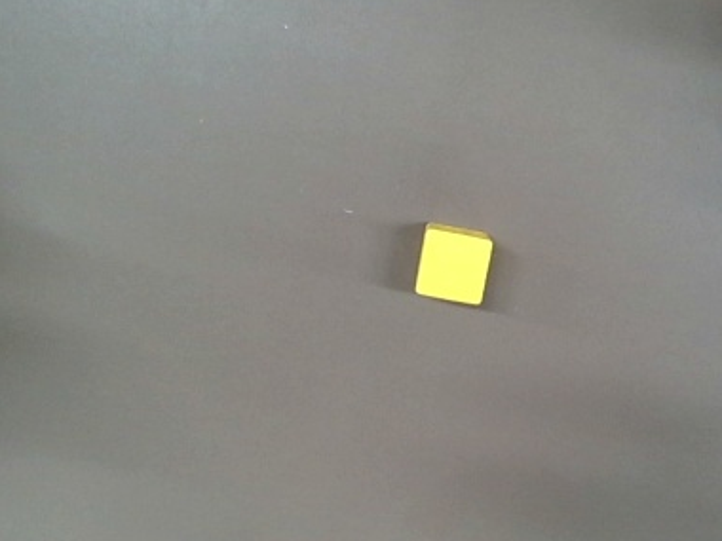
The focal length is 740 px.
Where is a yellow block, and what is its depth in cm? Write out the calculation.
Location: (453, 270)
Endpoints: (448, 299), (460, 228)
Size in pixels = √((460 − 448)² + (299 − 228)²) = 72 px
Actual size ≈ 5.3 cm
Distance from the camera = focal length × actual size ÷ size in pixels = 740 × 5.3 ÷ 72 = 54.5 cm
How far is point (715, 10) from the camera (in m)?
0.544
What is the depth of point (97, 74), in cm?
55.5
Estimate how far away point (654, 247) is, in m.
0.584
